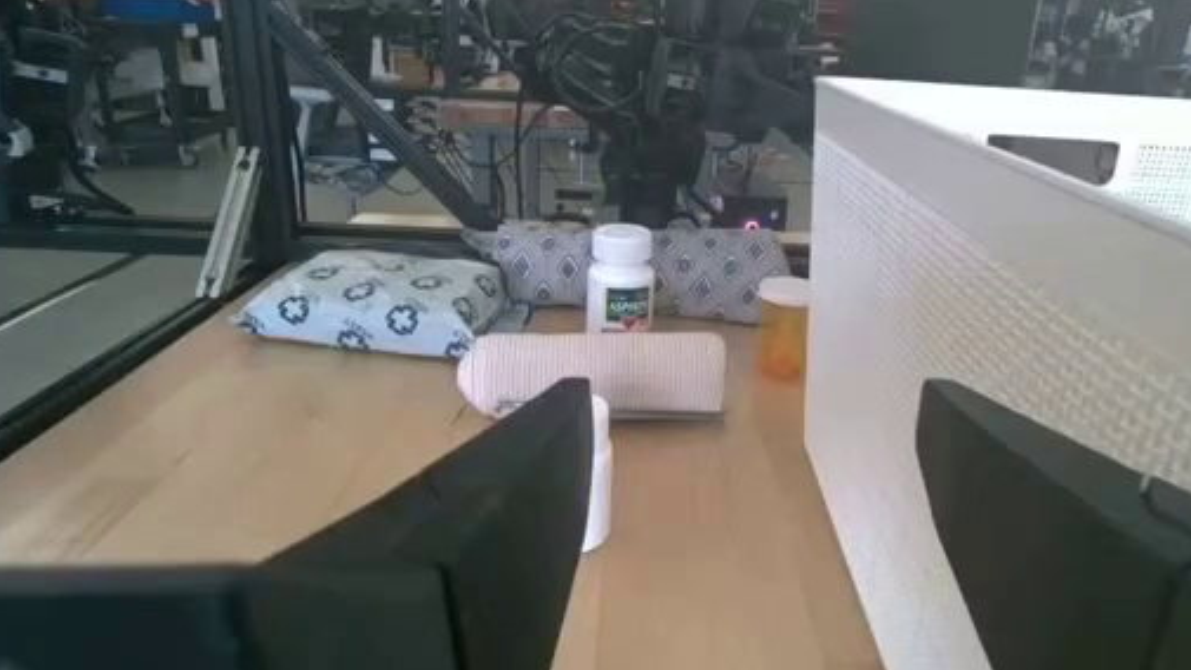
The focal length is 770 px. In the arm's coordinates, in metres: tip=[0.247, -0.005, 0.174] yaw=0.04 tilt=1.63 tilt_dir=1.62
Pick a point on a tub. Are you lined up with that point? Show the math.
Tub: at (1159, 286)
Where the gripper would land, going straight down: below the picture
Error right in the picture ≈ 0.076 m
Error up in the picture ≈ 0.038 m
Picture right, in the arm's axes = (cos(yaw), sin(yaw)) = (cos(0.04), sin(0.04)) = (0.999, 0.040)
Picture up, in the arm's axes = (-sin(yaw), cos(yaw)) = (-0.040, 0.999)
Move = error right × picture right + error up × picture up = 0.076 × (0.999, 0.040) + 0.038 × (-0.040, 0.999) = (0.074, 0.041) m
Target = tip + move = (0.247, -0.005) + (0.074, 0.041) = (0.321, 0.036) m
Length of the move = √(0.074² + 0.041²) = 0.085 m
Lined up (within 0.02 m)? 0.085 ≥ 0.02, so no
